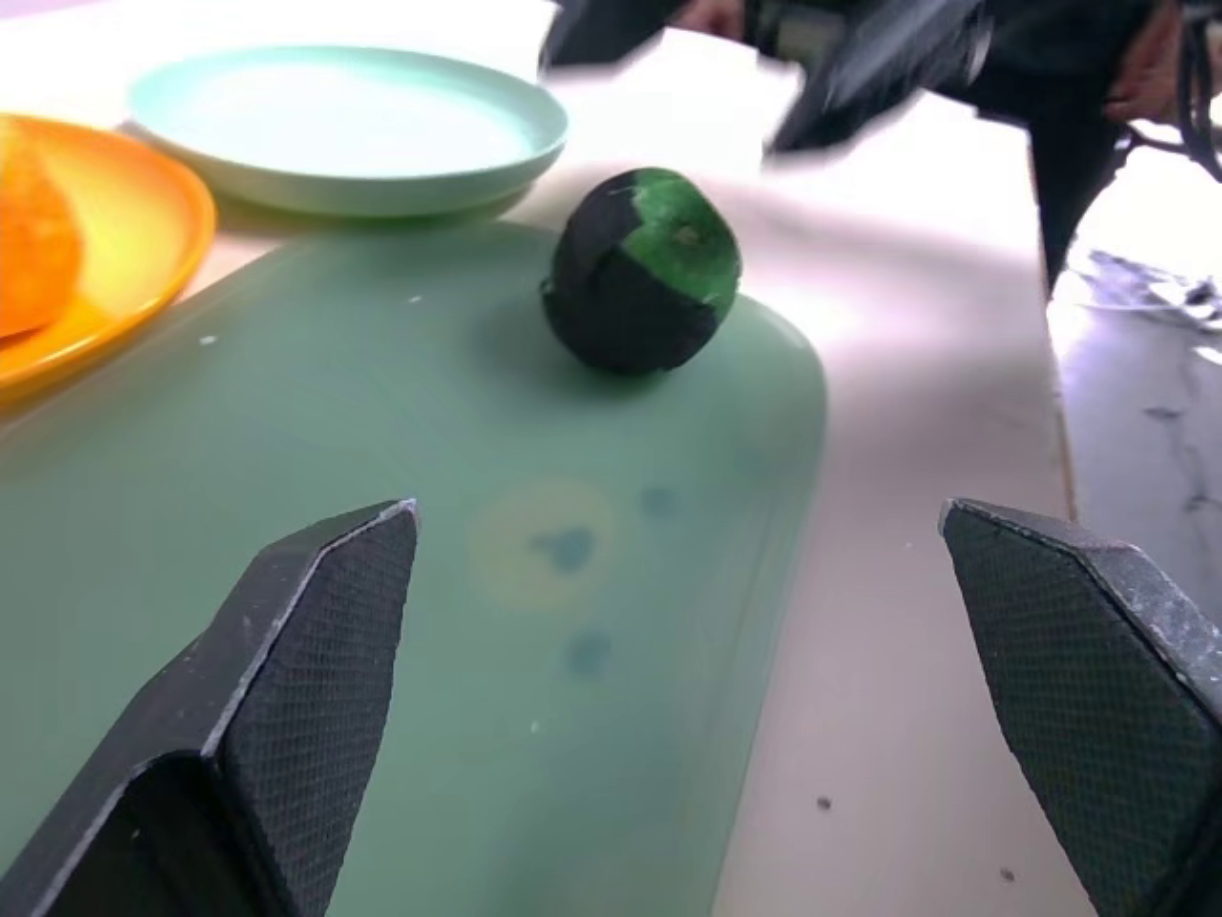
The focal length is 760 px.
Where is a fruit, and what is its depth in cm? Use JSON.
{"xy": [640, 268], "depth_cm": 21.4}
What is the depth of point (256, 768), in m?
0.06
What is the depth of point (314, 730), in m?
0.07
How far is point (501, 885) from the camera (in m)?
0.13
